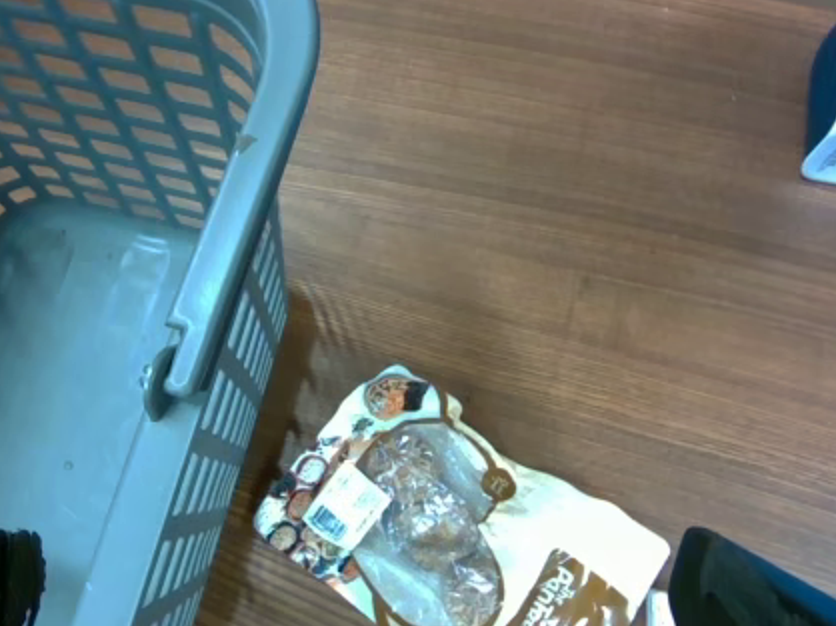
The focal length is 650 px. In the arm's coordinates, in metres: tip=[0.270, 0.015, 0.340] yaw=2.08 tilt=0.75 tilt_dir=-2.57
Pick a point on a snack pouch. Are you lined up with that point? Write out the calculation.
Snack pouch: pixel (497, 567)
Spot straight below the gripper: (377, 539)
Gap right in the picture ≈ 0.074 m
Gap up in the picture ≈ -0.016 m
Picture right, in the arm's axes = (cos(yaw), sin(yaw)) = (cos(2.08), sin(2.08)) = (-0.487, 0.873)
Picture up, in the arm's axes = (-sin(yaw), cos(yaw)) = (-0.873, -0.487)
Move = gap right · picture right + gap up · picture up = 0.074 · (-0.487, 0.873) + (-0.016) · (-0.873, -0.487) = (-0.022, 0.072) m
Goal = tip + move = (0.270, 0.015) + (-0.022, 0.072) = (0.248, 0.087) m
Length of the move = √((-0.022)² + 0.072²) = 0.075 m
Lined up (within 0.02 m)? 0.075 ≥ 0.02, so no
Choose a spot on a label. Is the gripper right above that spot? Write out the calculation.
Label: pixel (351, 503)
Spot straight below the gripper: (377, 539)
Gap right in the picture ≈ -0.017 m
Gap up in the picture ≈ 0.022 m
Picture right, in the arm's axes = (cos(yaw), sin(yaw)) = (cos(2.08), sin(2.08)) = (-0.487, 0.873)
Picture up, in the arm's axes = (-sin(yaw), cos(yaw)) = (-0.873, -0.487)
Move = gap right · picture right + gap up · picture up = -0.017 · (-0.487, 0.873) + 0.022 · (-0.873, -0.487) = (-0.011, -0.026) m
Goal = tip + move = (0.270, 0.015) + (-0.011, -0.026) = (0.259, -0.011) m
Length of the move = √((-0.011)² + (-0.026)²) = 0.028 m
Lined up (within 0.02 m)? 0.028 ≥ 0.02, so no
